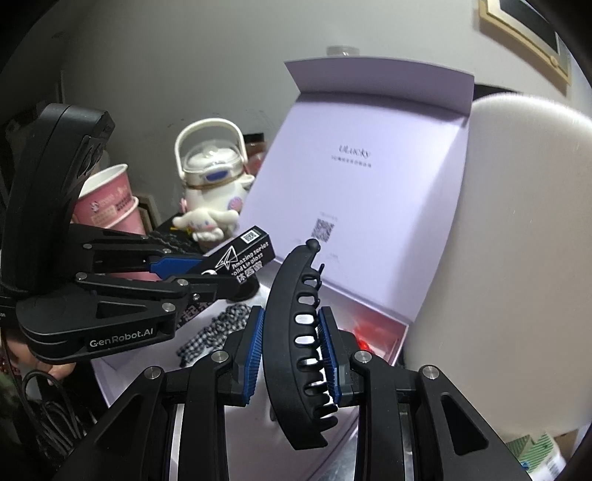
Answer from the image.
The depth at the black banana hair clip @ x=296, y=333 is 11 centimeters.
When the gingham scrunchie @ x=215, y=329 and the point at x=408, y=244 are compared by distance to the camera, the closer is the point at x=408, y=244.
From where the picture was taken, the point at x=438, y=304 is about 15 centimeters away.
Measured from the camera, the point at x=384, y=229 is 19 centimeters away.
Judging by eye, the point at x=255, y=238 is 17 centimeters from the camera.
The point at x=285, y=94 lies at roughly 39 centimeters from the camera.
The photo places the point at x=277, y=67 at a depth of 35 centimeters.
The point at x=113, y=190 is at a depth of 16 centimeters.
